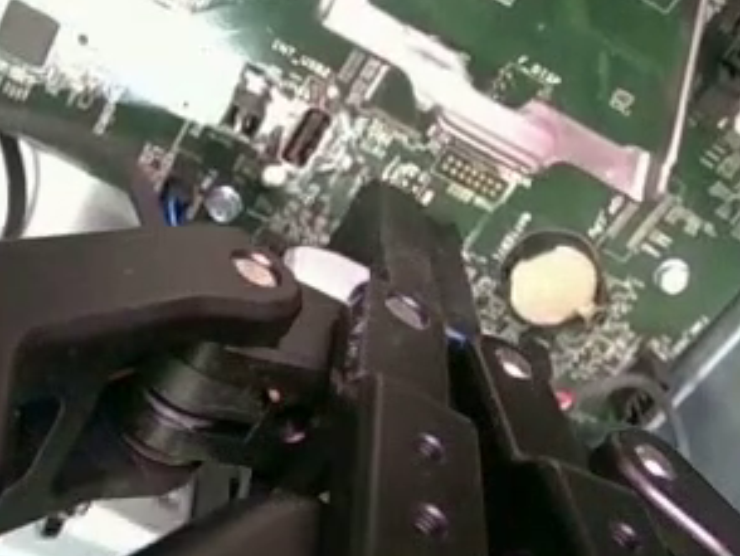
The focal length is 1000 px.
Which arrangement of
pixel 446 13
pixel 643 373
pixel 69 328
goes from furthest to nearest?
1. pixel 643 373
2. pixel 446 13
3. pixel 69 328

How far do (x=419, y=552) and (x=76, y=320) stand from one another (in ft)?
0.124

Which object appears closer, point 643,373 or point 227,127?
point 227,127

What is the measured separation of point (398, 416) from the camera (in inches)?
3.92

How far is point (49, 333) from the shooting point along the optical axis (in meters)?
0.089

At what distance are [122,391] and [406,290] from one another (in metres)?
0.045

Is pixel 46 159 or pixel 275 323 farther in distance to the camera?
pixel 46 159

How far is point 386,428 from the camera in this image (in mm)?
96

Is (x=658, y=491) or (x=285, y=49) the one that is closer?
(x=658, y=491)

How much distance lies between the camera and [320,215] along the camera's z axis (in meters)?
0.221

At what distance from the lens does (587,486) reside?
0.105 metres

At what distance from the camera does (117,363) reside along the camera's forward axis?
0.328 ft

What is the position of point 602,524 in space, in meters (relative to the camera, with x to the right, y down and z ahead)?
(0.023, 0.024, 0.099)

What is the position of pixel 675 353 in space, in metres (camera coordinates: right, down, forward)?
(0.072, 0.018, 0.240)

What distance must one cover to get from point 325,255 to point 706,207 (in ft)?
0.363

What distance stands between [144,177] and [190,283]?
0.094 m

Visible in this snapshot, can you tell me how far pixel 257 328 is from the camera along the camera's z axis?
4.43 inches

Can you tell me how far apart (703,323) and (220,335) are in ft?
0.518

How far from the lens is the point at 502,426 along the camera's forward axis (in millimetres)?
118

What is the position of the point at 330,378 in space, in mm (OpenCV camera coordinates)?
(-5, 12, 119)

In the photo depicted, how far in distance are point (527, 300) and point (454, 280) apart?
0.076 m

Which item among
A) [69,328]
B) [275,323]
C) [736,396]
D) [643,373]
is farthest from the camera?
[643,373]

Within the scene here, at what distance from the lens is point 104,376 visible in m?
0.101
